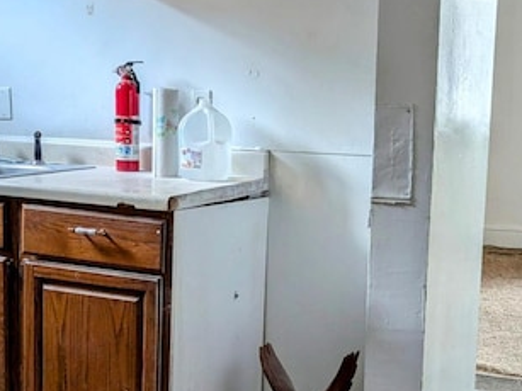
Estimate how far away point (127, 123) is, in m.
3.27
